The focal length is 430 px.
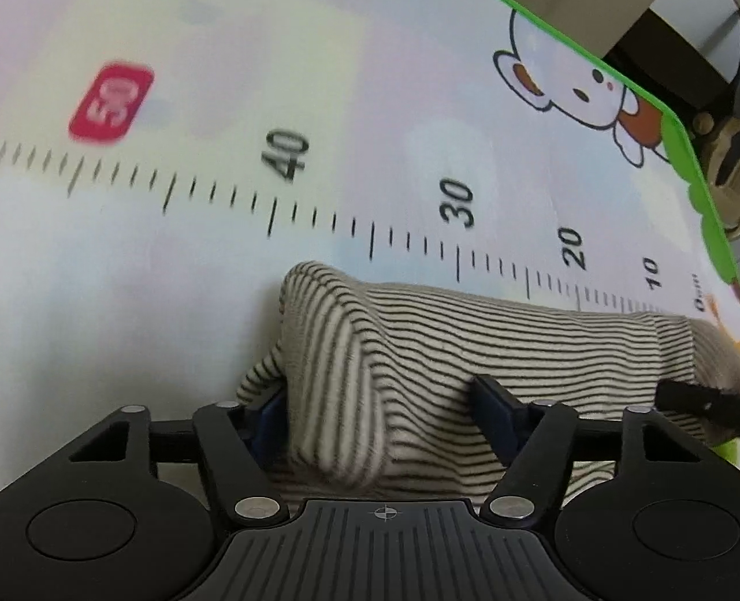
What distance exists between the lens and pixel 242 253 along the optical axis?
0.615 ft

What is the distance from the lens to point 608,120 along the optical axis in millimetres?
386

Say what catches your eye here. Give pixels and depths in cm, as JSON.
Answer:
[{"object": "cloth", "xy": [498, 342], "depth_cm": 15.2}]

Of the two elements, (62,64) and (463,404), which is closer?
(463,404)

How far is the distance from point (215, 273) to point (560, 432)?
0.15 m

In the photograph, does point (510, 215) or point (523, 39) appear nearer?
point (510, 215)

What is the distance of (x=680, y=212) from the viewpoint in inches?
15.87

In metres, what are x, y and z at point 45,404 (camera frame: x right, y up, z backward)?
(-0.125, -0.041, -0.132)

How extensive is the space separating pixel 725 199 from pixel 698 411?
994mm

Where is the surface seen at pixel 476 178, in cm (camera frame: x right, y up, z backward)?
(6.7, 7.7, -26.6)

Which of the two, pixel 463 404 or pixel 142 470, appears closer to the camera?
pixel 142 470

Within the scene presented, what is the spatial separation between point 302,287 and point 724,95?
93.7cm

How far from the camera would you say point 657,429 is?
0.247 feet

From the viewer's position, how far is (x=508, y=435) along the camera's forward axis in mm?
107

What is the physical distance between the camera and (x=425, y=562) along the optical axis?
0.05 m

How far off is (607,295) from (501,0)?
0.29 meters

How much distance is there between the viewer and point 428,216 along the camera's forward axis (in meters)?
0.24

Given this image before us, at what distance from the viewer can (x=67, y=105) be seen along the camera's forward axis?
0.564 ft
